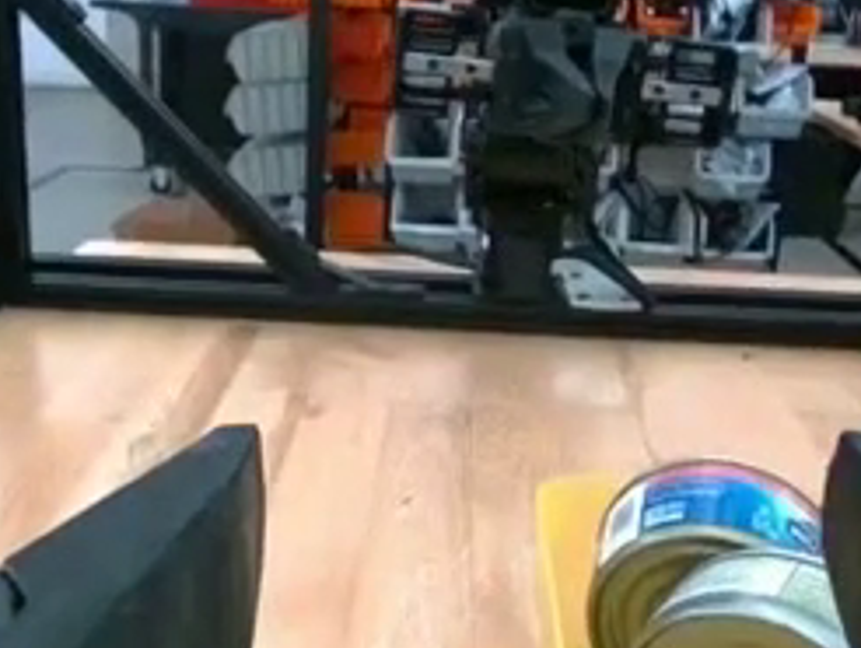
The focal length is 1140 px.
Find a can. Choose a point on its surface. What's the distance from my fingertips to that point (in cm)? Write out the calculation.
Where the fingertips would meet: pixel (541, 469), depth ≈ 10.9 cm
Can: pixel (698, 513), depth ≈ 36.2 cm
Ahead = object depth - fingertip depth = 36.2 - 10.9 = 25.3 cm
Right of the fingertips ≈ 7.5 cm
Down from the fingertips ≈ 5.7 cm
Total distance = sqrt(ahead^2 + right^2 + down^2) = sqrt(25.3^2 + 7.5^2 + 5.7^2) = 27.0 cm
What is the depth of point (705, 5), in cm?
229.4
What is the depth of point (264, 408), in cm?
63.5
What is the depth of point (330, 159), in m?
2.93
